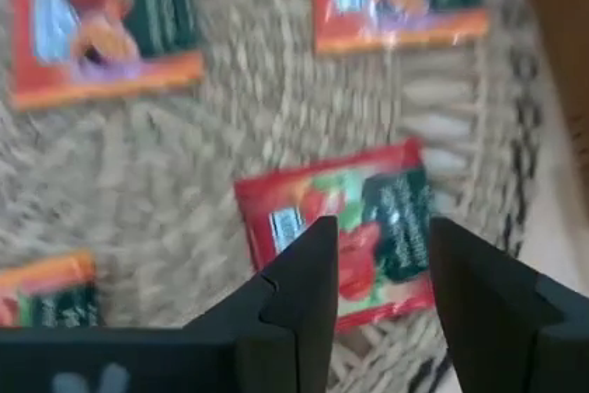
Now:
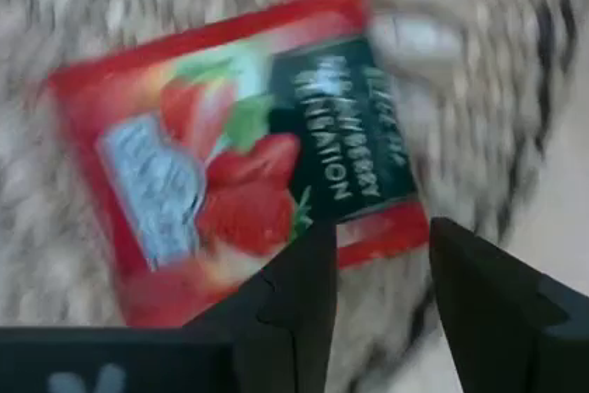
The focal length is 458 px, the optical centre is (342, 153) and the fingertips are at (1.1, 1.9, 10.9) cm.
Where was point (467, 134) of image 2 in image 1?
[476, 221]
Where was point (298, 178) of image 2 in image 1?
[378, 251]
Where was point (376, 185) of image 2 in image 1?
[425, 258]
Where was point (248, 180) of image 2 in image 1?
[349, 250]
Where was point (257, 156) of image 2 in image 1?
[355, 235]
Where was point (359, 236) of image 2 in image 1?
[413, 292]
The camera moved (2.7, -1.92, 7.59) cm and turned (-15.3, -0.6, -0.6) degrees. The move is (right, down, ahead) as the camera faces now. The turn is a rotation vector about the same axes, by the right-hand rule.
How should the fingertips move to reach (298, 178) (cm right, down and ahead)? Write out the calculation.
Match in image 1: (378, 251)
Lens distortion: small
With the camera's turn undone = (378, 251) rotated by (15.3, 0.6, 0.6) degrees = (382, 128)
Shift in x = 382 - 298 = 84 px
Pixels from centre = 382 - 342 = 40 px
Depth = (focal length · move right - pixels from centre · move ahead) / shift = (458 · 2.7 - 40 · 7.59) / 84 = (1236.6 - 303.6) / 84 = 933 / 84 = 11.1 cm
Right of the camera = (x - centre x) · depth / focal length = (298 - 342) · 11.1 / 458 = -1.1 cm
Down from the camera = (y - centre y) · depth / focal length = (178 - 153) · 11.1 / 458 = 0.6 cm
Offset = (right, down, depth) - fingertips = (-1.1, 0.6, 11.1) - (1.1, 1.9, 10.9) = (-2.2, -1.3, 0.2) cm
Between the fingers? maybe
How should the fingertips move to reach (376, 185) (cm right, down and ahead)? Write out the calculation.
Match in image 1: (425, 258)
Lens distortion: small
With the camera's turn undone = (425, 258) rotated by (15.3, 0.6, 0.6) degrees = (427, 135)
Shift in x = 427 - 376 = 51 px
Pixels from centre = 427 - 342 = 85 px
Depth = (focal length · move right - pixels from centre · move ahead) / shift = (458 · 2.7 - 85 · 7.59) / 51 = (1236.6 - 645.15) / 51 = 591.45 / 51 = 11.6 cm
Right of the camera = (x - centre x) · depth / focal length = (376 - 342) · 11.6 / 458 = 0.9 cm
Down from the camera = (y - centre y) · depth / focal length = (185 - 153) · 11.6 / 458 = 0.8 cm
Offset = (right, down, depth) - fingertips = (0.9, 0.8, 11.6) - (1.1, 1.9, 10.9) = (-0.2, -1.1, 0.7) cm
Between the fingers? maybe
